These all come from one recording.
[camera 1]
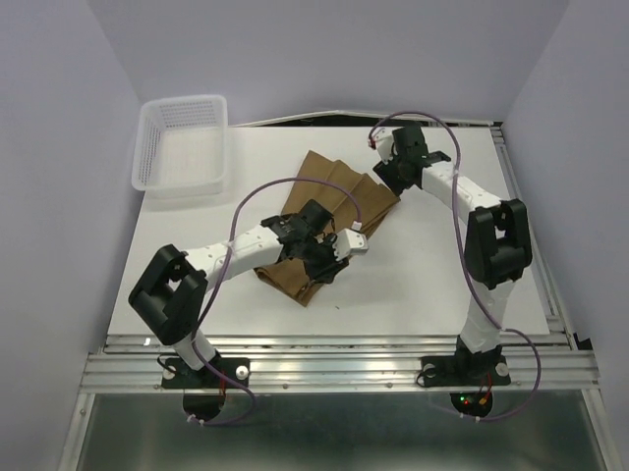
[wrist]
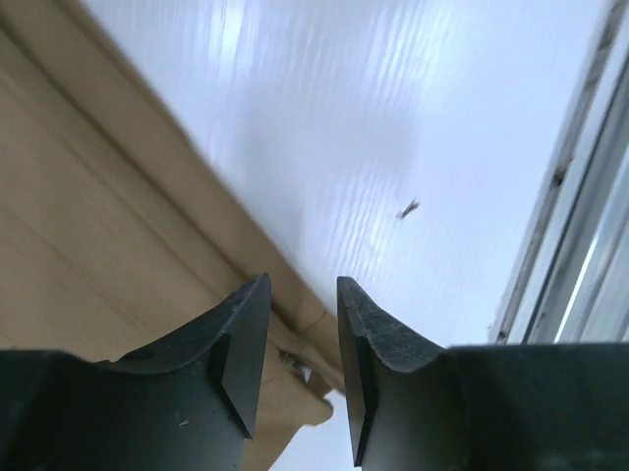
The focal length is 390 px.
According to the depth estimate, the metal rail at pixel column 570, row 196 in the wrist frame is 21.5 centimeters from the camera.
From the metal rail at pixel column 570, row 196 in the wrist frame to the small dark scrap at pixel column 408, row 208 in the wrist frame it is 9.5 centimeters.
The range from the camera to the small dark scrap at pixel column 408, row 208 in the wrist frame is 20.5 centimeters.
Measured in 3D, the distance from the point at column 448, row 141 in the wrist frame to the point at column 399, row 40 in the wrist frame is 5.5 centimeters.
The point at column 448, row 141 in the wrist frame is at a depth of 19.8 centimeters.
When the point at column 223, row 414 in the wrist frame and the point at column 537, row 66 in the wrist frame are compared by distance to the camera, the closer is the point at column 223, row 414 in the wrist frame.
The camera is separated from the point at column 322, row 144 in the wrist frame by 19.0 centimeters.
